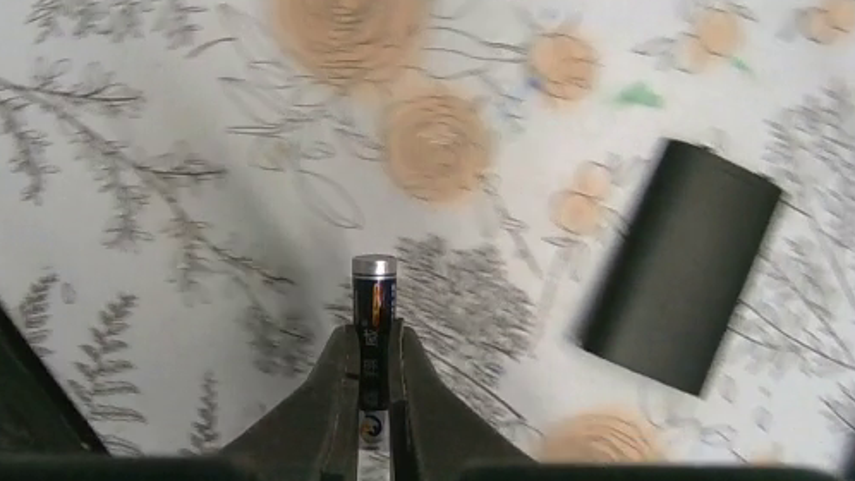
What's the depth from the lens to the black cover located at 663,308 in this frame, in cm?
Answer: 18.1 centimeters.
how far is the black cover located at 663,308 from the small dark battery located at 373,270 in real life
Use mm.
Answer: 88 millimeters.
